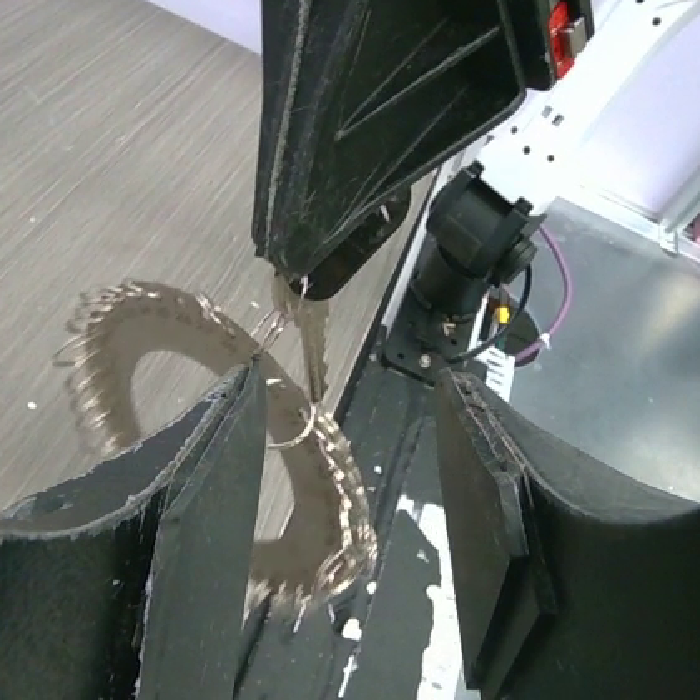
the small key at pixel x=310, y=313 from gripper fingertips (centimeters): 3.9
